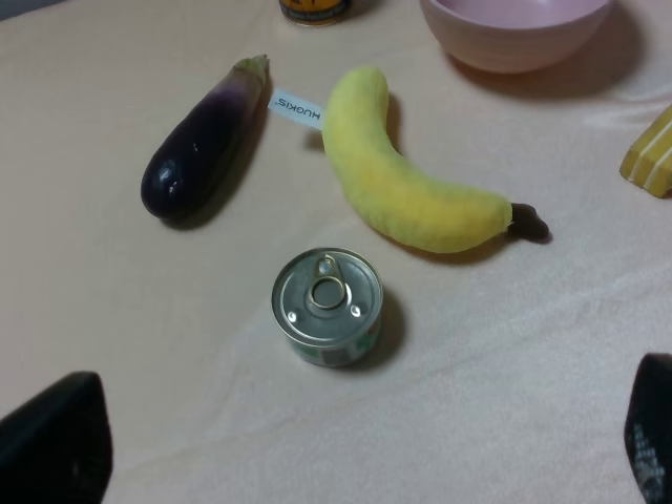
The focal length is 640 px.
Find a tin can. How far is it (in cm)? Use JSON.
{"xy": [328, 293], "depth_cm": 35.6}
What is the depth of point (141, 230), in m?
0.448
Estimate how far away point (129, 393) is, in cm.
37.8
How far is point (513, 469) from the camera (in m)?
0.325
